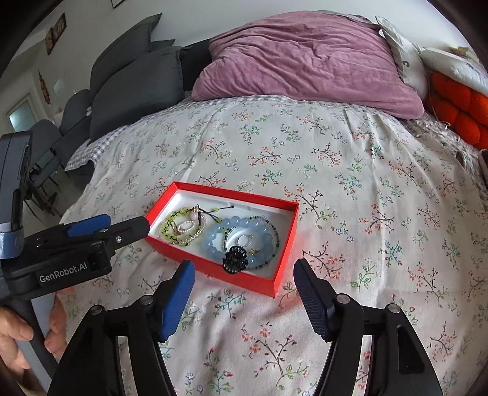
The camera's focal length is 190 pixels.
the floral bedspread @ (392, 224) camera range: 21 cm
depth reading for the black hair clip: 16 cm
depth reading for the red box: 17 cm
